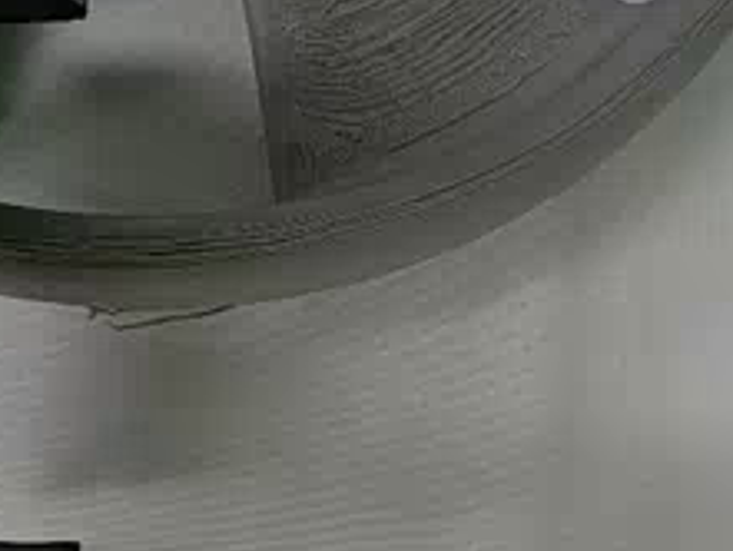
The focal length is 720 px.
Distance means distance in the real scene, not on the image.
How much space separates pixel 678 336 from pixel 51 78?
0.162 m

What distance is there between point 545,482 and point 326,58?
11.3cm

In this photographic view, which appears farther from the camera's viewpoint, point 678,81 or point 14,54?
point 14,54

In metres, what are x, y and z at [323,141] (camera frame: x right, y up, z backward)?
(-0.009, 0.030, -0.160)

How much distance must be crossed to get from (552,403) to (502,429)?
1.4 centimetres

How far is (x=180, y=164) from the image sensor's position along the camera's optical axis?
16.7 centimetres

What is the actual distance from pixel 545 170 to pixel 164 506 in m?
0.114

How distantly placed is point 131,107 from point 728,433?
0.543 ft

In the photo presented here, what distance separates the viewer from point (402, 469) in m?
0.171

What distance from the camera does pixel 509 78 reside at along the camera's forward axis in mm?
157

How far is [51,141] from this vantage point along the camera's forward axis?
0.167 meters

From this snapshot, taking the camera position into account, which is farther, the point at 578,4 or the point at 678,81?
the point at 578,4

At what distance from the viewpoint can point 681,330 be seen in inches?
6.96

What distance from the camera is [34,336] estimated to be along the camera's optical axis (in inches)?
6.66

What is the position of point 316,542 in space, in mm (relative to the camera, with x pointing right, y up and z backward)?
(-11, -63, -169)

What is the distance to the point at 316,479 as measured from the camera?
0.558 ft

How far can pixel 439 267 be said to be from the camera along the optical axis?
17.5 cm

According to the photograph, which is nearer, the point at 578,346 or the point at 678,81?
the point at 678,81

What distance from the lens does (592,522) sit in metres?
0.172

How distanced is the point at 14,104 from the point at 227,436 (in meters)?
0.089

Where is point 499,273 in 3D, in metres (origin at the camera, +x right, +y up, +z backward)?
(0.033, 0.000, -0.176)
